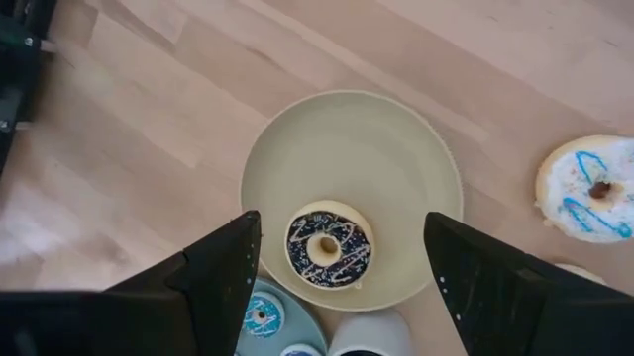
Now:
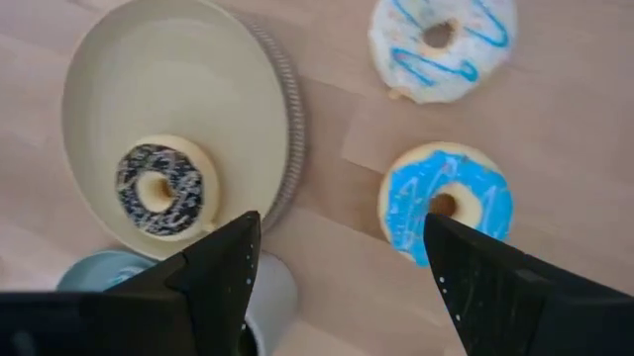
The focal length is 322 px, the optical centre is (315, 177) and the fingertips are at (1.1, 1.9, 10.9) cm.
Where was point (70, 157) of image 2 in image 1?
[242, 198]
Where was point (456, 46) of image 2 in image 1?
[617, 208]
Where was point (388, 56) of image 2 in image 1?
[561, 202]
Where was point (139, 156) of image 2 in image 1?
[319, 220]
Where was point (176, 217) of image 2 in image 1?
[339, 275]
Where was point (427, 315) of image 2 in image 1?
out of view
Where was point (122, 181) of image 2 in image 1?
[295, 235]
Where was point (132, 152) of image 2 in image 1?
[311, 215]
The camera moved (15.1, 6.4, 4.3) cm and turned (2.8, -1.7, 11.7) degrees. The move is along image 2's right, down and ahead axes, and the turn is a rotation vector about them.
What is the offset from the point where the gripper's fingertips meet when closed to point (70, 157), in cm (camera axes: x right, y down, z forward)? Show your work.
In image 1: (242, 198)
Lens distortion: small
With the camera's turn undone = (242, 198) rotated by (-2.8, 1.7, -11.7) degrees = (259, 227)
Shift in x = 259 - 70 = 189 px
Pixels from centre = 259 - 315 = -56 px
Depth = (focal length × move right - pixels from centre × move ahead) / shift = (322 × 15.1 - (-56) × 4.3) / 189 = (4862.2 - (-240.8)) / 189 = 5103 / 189 = 27.0 cm
Right of the camera ≈ -20.7 cm
Down from the camera ≈ -1.7 cm
From the fingertips = (right, down, depth) - fingertips = (-20.7, -1.7, 27.0) - (1.1, 1.9, 10.9) = (-21.8, -3.6, 16.1) cm
Is that point where the fingertips would close? no
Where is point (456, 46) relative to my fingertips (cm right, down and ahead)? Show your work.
In image 1: (617, 208)
Lens distortion: small
With the camera's turn undone = (617, 208) rotated by (-2.8, 1.7, -11.7) degrees = (637, 160)
Shift in x = 637 - 456 = 181 px
Pixels from centre = 637 - 315 = 322 px
Depth = (focal length × move right - pixels from centre × move ahead) / shift = (322 × 15.1 - 322 × 4.3) / 181 = (4862.2 - 1384.6) / 181 = 3477.6 / 181 = 19.2 cm
Right of the camera = (x - centre x) × depth / focal length = (456 - 315) × 19.2 / 322 = 8.4 cm
Down from the camera = (y - centre y) × depth / focal length = (46 - 177) × 19.2 / 322 = -7.8 cm
From the fingertips = (right, down, depth) - fingertips = (8.4, -7.8, 19.2) - (1.1, 1.9, 10.9) = (7.3, -9.7, 8.3) cm
Is that point where the fingertips would close? no
